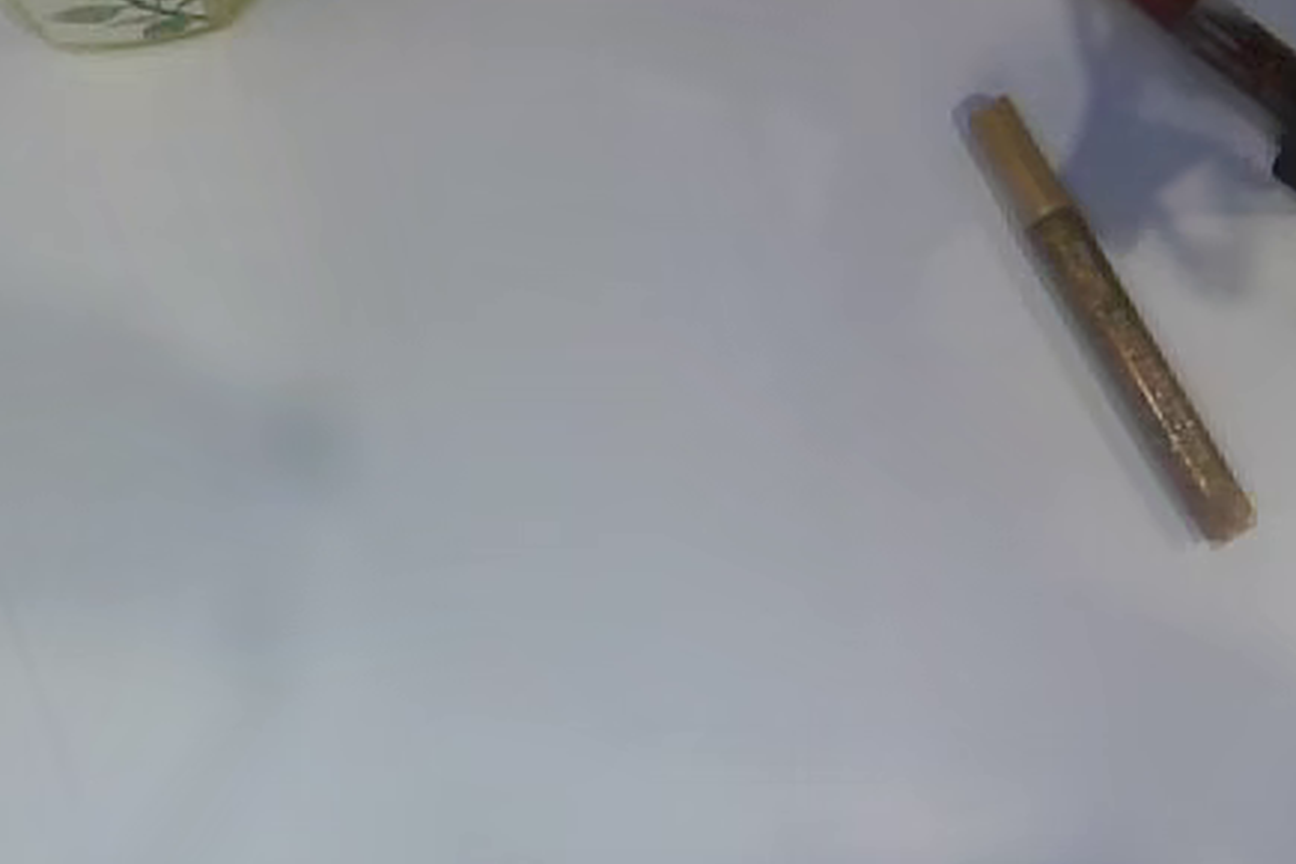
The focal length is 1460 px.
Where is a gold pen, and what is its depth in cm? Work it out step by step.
Location: (1062, 239)
Edge pixels: (984, 108), (1234, 535)
Span in pixels = √((1234 - 984)² + (535 - 108)²) = 495 px
Real span ≈ 12.7 cm
Distance = focal length × real span / span in pixels = 1460 × 12.7 / 495 = 37.5 cm
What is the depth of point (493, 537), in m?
0.372
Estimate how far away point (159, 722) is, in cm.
36.3
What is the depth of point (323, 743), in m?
0.368
